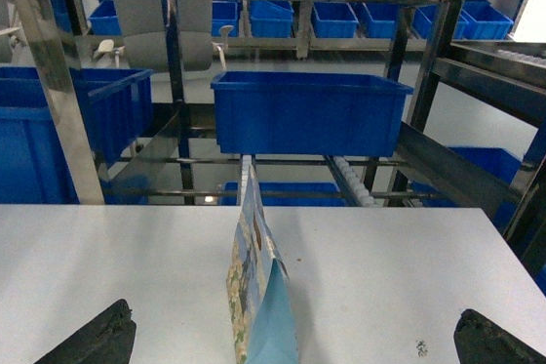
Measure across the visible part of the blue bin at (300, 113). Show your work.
Actual size: about 43.1 cm
Edge pixels: (216, 112), (401, 115)
Size in the image = sqrt((401 - 216)^2 + (115 - 112)^2) = 185 px
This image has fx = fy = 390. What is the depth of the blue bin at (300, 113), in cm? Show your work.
Depth = focal length * actual size / size in the image = 390 * 43.1 / 185 = 90.9 cm
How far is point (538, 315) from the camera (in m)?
0.415
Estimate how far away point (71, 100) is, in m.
0.462
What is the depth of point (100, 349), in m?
0.082
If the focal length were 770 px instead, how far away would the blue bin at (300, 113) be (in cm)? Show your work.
Depth = focal length * actual size / size in the image = 770 * 43.1 / 185 = 179.4 cm
